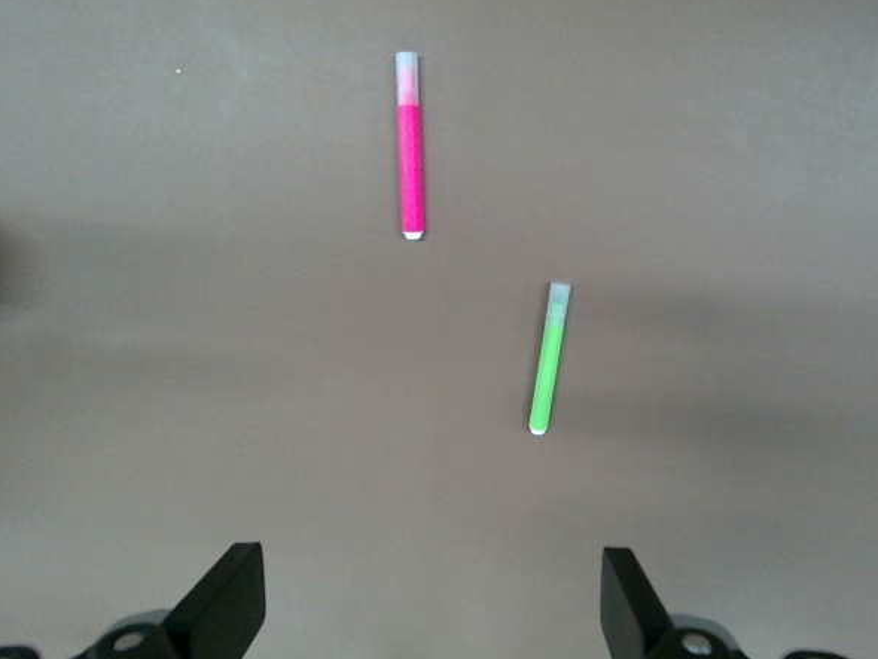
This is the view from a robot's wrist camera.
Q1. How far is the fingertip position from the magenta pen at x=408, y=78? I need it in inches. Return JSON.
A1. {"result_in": 14.3}

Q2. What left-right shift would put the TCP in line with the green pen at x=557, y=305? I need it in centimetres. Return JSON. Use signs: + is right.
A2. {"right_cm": 7.8}

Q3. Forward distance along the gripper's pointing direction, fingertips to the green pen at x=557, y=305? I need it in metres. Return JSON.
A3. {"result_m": 0.310}

